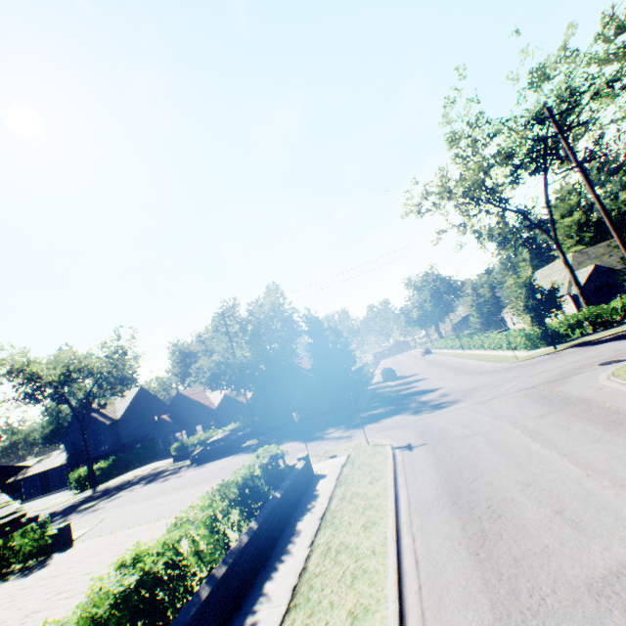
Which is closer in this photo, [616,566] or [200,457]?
[616,566]

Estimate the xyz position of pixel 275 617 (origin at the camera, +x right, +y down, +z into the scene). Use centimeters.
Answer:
(-68, 553, 568)

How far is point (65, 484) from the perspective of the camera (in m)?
46.7

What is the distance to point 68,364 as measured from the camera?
39250 mm

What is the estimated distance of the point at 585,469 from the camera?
7.11 m

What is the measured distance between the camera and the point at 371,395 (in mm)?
31953

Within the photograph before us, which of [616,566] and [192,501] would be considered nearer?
[616,566]

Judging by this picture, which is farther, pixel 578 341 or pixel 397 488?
pixel 578 341

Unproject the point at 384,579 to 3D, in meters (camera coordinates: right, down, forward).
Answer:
(1.31, 4.84, 5.69)

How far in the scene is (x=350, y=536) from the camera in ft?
24.5

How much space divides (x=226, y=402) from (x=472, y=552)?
3850 centimetres

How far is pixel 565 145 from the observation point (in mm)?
13641

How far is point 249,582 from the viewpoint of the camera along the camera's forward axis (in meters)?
7.00

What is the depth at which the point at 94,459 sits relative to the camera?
45906 mm

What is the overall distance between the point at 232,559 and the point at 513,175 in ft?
114

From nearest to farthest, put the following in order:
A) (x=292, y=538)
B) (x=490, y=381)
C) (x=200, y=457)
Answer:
(x=292, y=538) < (x=490, y=381) < (x=200, y=457)

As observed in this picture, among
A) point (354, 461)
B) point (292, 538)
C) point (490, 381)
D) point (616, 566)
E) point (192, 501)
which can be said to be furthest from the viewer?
point (490, 381)

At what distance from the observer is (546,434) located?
377 inches

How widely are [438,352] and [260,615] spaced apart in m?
62.7

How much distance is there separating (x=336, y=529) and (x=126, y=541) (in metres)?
10.5

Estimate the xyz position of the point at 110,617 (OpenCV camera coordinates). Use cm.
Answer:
(-312, 468, 480)

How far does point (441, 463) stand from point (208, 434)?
91.5 feet

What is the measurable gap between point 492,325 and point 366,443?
72884 mm
